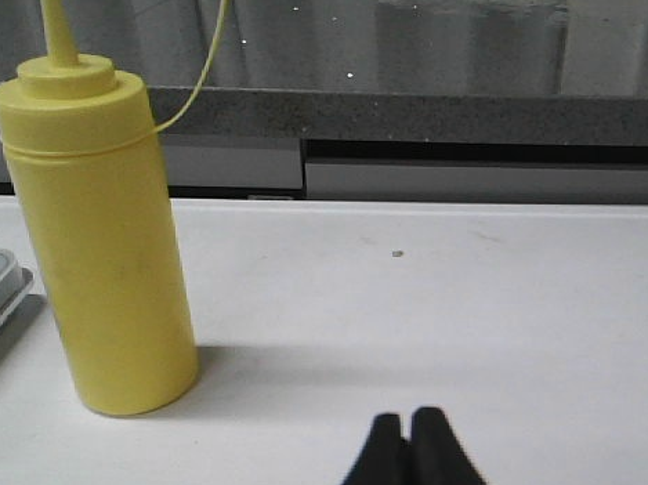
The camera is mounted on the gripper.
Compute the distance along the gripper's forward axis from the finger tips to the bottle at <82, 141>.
Around 17.8 centimetres
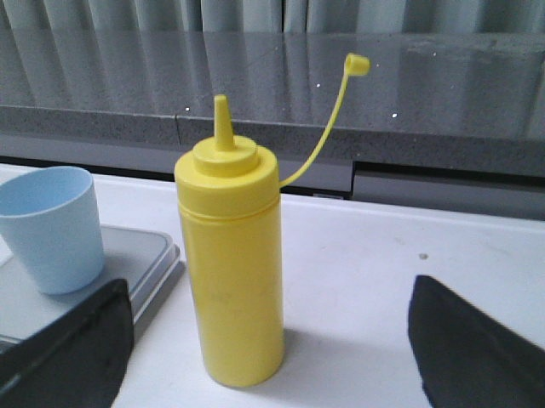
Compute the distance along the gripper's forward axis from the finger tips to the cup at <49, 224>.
Around 17.6 centimetres
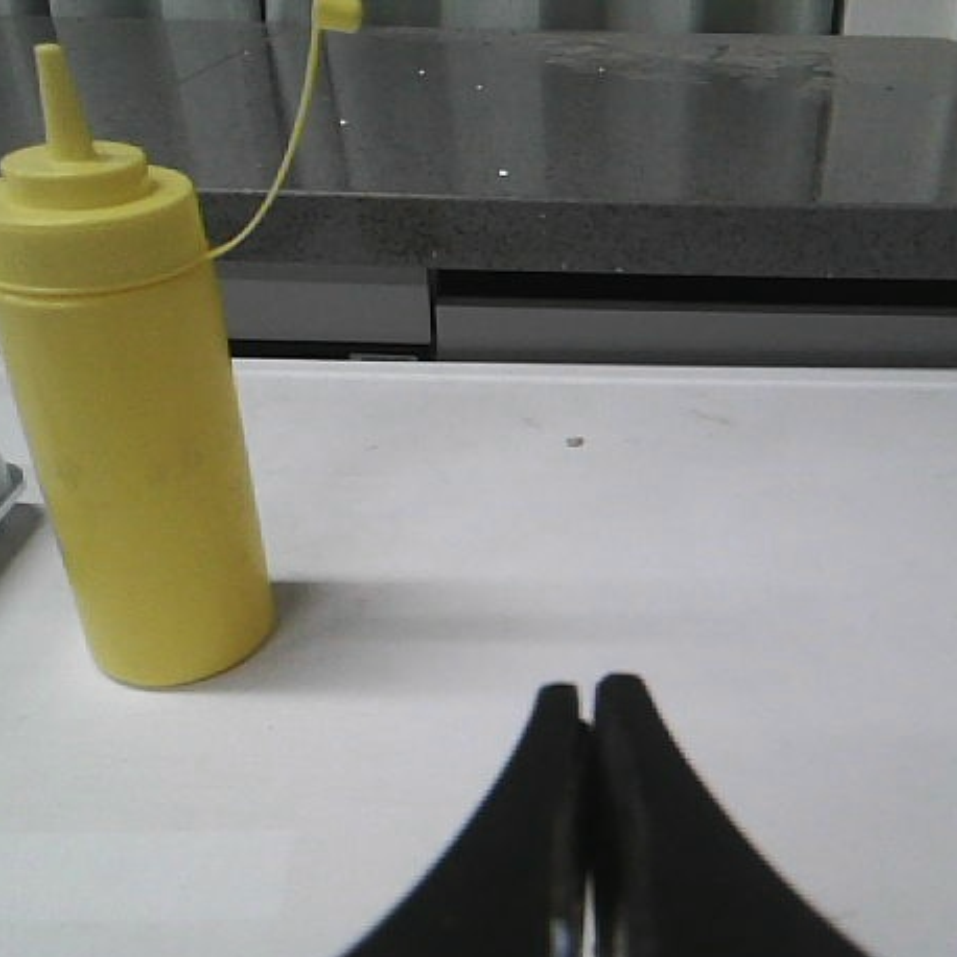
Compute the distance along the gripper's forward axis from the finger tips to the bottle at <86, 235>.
Around 17.7 centimetres
